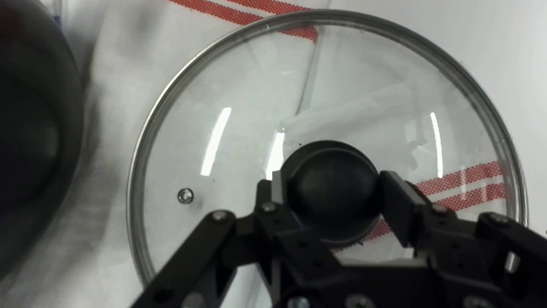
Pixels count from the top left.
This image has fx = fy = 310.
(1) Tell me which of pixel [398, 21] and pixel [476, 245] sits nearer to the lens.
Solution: Pixel [476, 245].
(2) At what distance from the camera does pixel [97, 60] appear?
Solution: Approx. 22.2 cm.
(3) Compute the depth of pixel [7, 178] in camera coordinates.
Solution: Approx. 13.9 cm.
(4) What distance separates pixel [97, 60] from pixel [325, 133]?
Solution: Approx. 16.9 cm.
